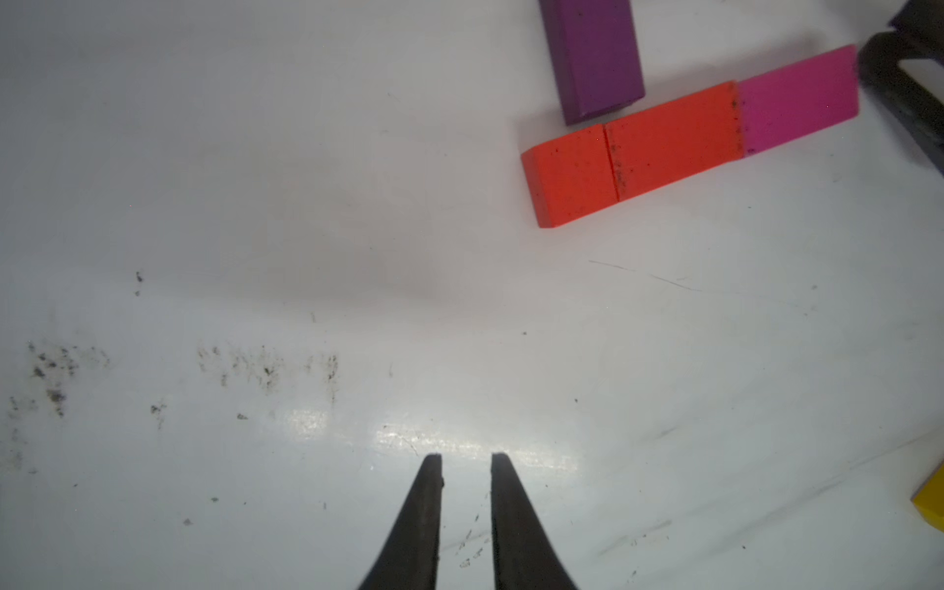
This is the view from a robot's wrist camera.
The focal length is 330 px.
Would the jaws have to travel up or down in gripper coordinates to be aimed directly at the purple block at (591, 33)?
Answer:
up
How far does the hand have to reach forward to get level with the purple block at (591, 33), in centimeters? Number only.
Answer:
8
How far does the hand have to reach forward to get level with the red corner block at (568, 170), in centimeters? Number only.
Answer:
7
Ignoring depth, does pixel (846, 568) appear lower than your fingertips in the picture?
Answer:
yes
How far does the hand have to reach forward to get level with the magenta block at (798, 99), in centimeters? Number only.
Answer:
9
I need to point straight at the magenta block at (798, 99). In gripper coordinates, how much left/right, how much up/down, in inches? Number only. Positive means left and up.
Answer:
-5, 4
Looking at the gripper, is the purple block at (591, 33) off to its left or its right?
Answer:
right
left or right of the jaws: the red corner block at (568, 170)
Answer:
right
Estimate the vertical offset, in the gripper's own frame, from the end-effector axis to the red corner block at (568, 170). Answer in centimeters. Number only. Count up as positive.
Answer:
7
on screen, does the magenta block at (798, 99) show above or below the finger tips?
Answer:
above
